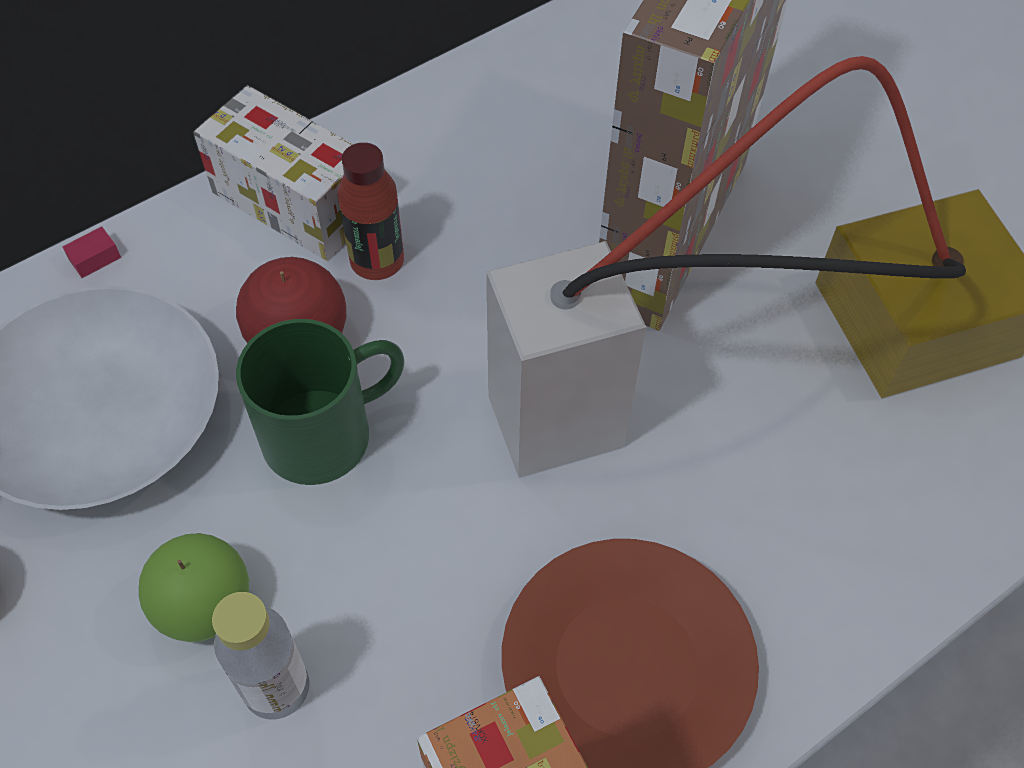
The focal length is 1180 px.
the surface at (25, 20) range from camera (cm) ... 118.1
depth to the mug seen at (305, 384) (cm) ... 87.1
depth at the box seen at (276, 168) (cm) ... 90.4
